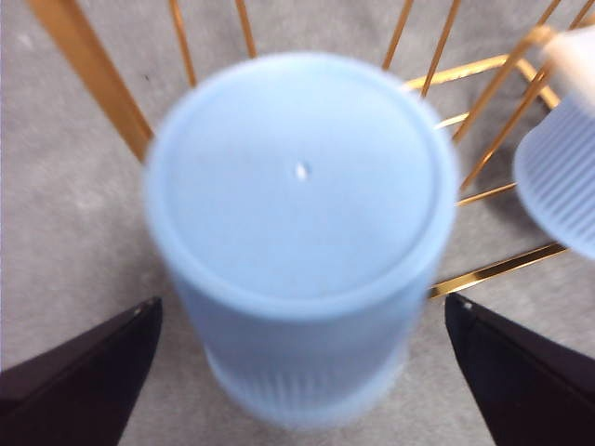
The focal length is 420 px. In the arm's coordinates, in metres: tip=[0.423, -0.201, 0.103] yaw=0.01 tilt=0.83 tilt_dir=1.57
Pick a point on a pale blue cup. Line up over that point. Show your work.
Pale blue cup: at (300, 180)
Spot straight below the gripper: (304, 308)
Gap right in the picture ≈ -0.001 m
Gap up in the picture ≈ 0.008 m
Picture right, in the arm's axes = (cos(yaw), sin(yaw)) = (cos(0.01), sin(0.01)) = (1.000, 0.010)
Picture up, in the arm's axes = (-sin(yaw), cos(yaw)) = (-0.010, 1.000)
Move = gap right × picture right + gap up × picture up = -0.001 × (1.000, 0.010) + 0.008 × (-0.010, 1.000) = (-0.001, 0.008) m
New position = tip + move = (0.423, -0.201) + (-0.001, 0.008) = (0.422, -0.193) m
Length of the move = √((-0.001)² + 0.008²) = 0.008 m
Lined up to begin with (within 0.02 m)? 0.008 < 0.02, so yes
